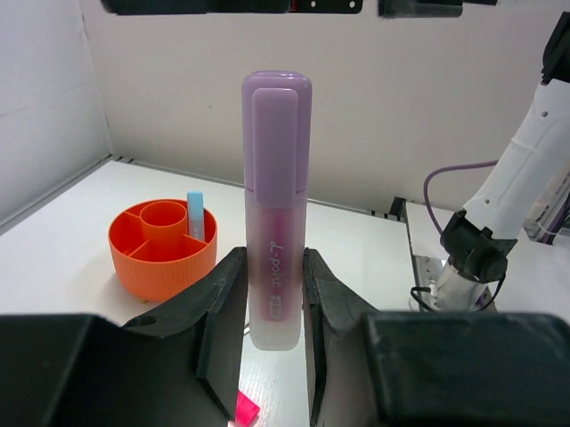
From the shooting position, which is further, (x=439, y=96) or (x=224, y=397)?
(x=439, y=96)

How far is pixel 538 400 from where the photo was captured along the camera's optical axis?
0.095 feet

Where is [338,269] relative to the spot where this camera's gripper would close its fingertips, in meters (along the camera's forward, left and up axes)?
(0.461, -0.096, -0.075)

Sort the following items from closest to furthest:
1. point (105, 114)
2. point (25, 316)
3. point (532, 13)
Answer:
1. point (25, 316)
2. point (532, 13)
3. point (105, 114)

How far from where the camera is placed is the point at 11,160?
2.090 ft

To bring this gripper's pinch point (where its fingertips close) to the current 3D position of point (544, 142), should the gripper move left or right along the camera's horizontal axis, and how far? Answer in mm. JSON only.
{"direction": "right", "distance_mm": 298}

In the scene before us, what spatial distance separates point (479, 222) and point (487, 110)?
34.8 centimetres

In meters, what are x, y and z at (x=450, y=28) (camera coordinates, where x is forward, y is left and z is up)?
(0.623, -0.294, 0.344)

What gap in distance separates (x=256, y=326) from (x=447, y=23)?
2.246ft

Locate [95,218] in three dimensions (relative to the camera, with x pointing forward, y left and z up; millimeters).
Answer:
(636, 353, -1)

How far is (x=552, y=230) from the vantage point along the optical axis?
2.420 feet

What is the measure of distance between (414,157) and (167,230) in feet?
1.829

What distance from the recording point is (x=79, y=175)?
0.791 m

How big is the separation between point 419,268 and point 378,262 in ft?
0.247

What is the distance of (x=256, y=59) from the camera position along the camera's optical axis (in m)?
0.713

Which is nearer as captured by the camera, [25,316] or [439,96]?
[25,316]

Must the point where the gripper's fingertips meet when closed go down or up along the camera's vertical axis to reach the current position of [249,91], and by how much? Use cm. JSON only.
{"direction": "up", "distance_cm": 5.6}

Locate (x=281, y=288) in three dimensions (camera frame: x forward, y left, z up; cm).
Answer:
(14.2, 0.2, -2.9)

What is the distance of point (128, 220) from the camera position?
50.7 cm

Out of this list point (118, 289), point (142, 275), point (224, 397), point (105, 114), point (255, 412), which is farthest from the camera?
point (105, 114)

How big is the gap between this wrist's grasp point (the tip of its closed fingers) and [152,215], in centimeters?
39.2

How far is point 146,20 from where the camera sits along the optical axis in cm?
70.7

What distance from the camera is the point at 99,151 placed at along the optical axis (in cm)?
86.1

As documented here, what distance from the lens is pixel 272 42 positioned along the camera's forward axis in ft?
2.263

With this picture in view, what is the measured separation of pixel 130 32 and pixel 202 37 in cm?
16.0

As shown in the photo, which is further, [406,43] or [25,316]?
[406,43]

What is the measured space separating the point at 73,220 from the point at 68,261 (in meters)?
0.111
